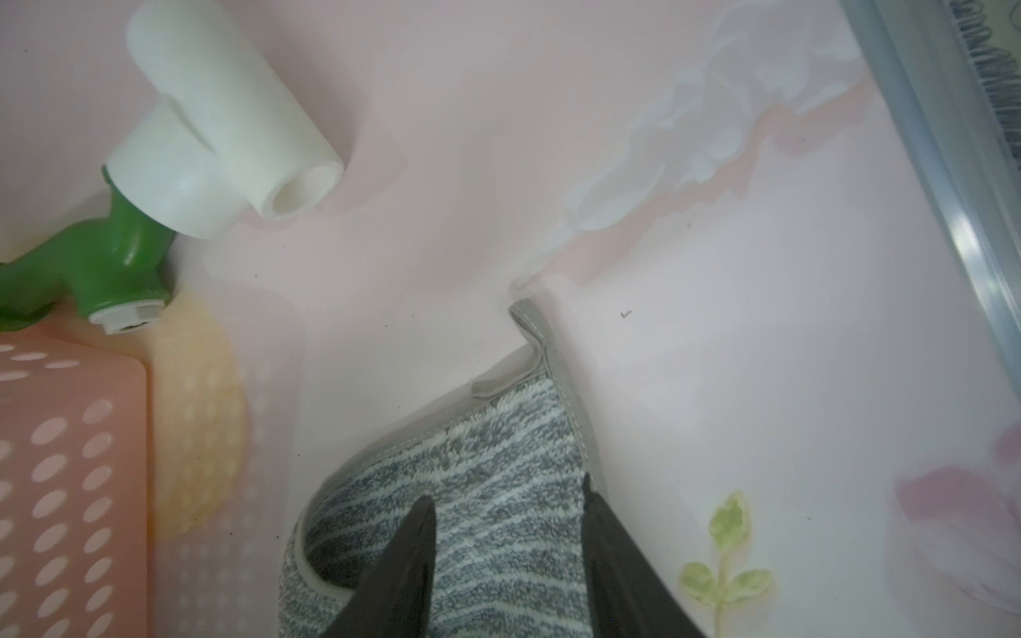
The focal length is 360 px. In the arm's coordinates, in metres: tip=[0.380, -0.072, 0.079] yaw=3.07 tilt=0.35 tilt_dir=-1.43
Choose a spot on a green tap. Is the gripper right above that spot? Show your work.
Green tap: pixel (110, 259)
Going straight down, the gripper lands at: (518, 419)
Error right in the image ~ -0.163 m
Error up in the image ~ 0.064 m
Image right, in the arm's axes = (cos(yaw), sin(yaw)) = (cos(3.07), sin(3.07)) = (-0.997, 0.072)
Image up, in the arm's axes = (-sin(yaw), cos(yaw)) = (-0.072, -0.997)
Move = error right * image right + error up * image up = -0.163 * (-0.997, 0.072) + 0.064 * (-0.072, -0.997) = (0.158, -0.076) m
New position = tip + move = (0.380, -0.072) + (0.158, -0.076) = (0.538, -0.148) m
Length of the move = sqrt(0.158**2 + (-0.076)**2) = 0.175 m
Lined up (within 0.02 m)? 0.175 >= 0.02, so no
